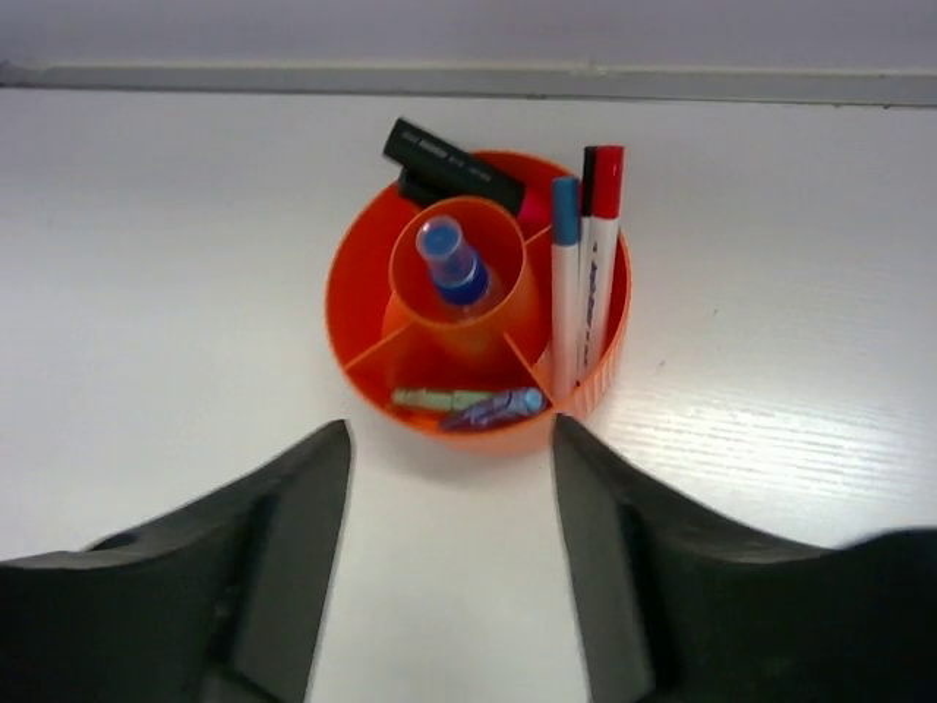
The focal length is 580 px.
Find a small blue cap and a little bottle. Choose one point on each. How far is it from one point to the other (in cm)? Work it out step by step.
Small blue cap: at (564, 186), depth ≈ 24.4 cm
Little bottle: at (466, 284), depth ≈ 23.8 cm
Difference in the image plane ≈ 5.9 cm
Depth difference = 24.4 - 23.8 = 0.6 cm
Straight-line distance = √(difference in the image plane² + depth difference²) = √(5.9² + 0.6²) = 5.9 cm
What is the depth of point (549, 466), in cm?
33.3
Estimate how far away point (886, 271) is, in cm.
32.3
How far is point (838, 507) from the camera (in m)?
0.29
